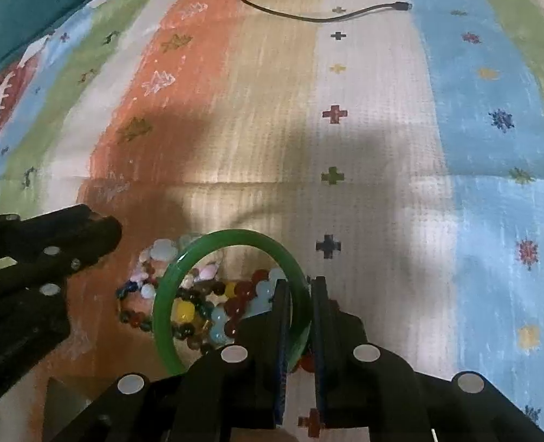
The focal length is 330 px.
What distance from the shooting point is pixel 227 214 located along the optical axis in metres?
0.24

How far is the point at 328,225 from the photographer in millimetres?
218

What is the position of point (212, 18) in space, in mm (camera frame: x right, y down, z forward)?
(-79, -246, 350)

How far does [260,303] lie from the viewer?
19.8 cm

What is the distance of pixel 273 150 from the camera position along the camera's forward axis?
25.3 centimetres

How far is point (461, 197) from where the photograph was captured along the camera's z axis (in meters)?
0.20

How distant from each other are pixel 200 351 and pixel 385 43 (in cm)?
31.0

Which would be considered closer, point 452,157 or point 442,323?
point 442,323

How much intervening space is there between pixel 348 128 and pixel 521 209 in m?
0.14

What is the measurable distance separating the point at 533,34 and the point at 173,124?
41.7cm

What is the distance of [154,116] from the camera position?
299 mm

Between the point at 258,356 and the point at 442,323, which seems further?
the point at 442,323

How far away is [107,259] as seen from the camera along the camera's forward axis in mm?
244

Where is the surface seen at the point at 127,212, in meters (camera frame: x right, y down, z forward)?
(-0.120, -0.006, 0.258)

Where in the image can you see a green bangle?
(220, 285)

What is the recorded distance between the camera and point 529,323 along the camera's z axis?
0.16 metres

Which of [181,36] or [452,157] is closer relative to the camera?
[452,157]

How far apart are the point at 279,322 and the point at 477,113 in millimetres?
240
